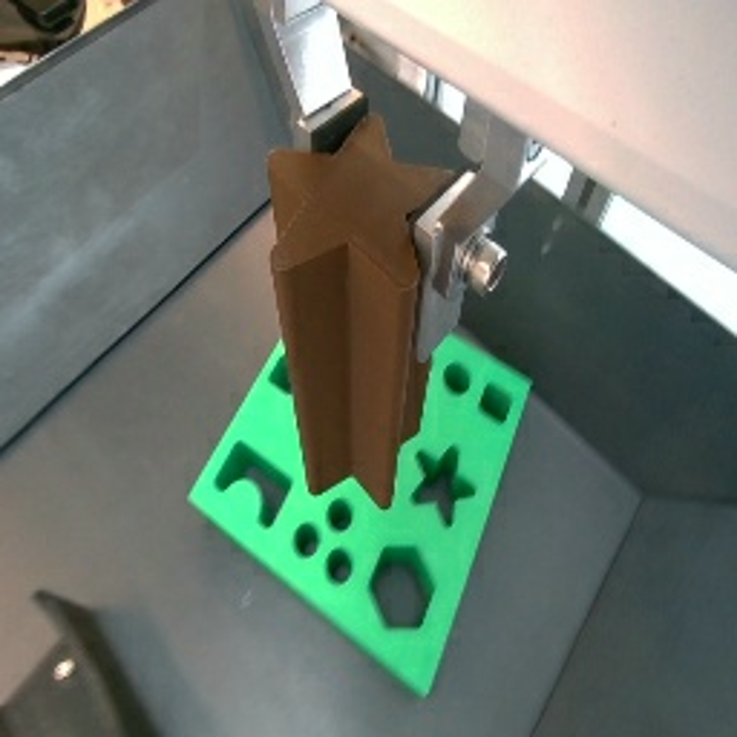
(1) I want to know how far the spot at pixel column 246, row 482 is from the camera. A rough figure will do. Write numbers in words.
Solution: three hundred ninety-three millimetres
(2) Depth to the spot at pixel column 683, row 689, please. A rough figure will do. Write numbers in words.
Solution: three hundred nineteen millimetres
(3) Please tell me whether the spot at pixel column 657, row 372 or the spot at pixel column 320, row 326 is farther from the camera.
Solution: the spot at pixel column 657, row 372
(4) How far from the camera would you say the spot at pixel column 188, row 649 is? A rough figure will do. Write numbers in words.
Solution: three hundred eighty-eight millimetres
(5) Tell me the distance from the viewpoint to the spot at pixel column 594, row 234. A rough figure will do. Write numbers in words.
Solution: three hundred seventy-seven millimetres
(6) Judging from the image, how far is the spot at pixel column 188, row 649 from the spot at pixel column 657, row 372? A rough figure will do. Write numbers in words.
Solution: four hundred forty-three millimetres
(7) Report the depth value at the spot at pixel column 536, row 649. A rough figure will do. Write numbers in words.
Solution: three hundred eighty-seven millimetres
